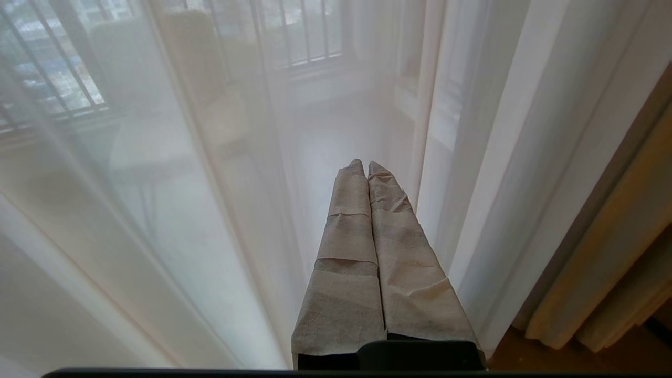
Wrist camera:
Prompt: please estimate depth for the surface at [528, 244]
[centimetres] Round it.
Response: 73

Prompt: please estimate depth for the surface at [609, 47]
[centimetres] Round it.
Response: 45

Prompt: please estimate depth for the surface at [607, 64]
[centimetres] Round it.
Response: 47

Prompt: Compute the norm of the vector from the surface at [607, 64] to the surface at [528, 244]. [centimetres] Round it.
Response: 39

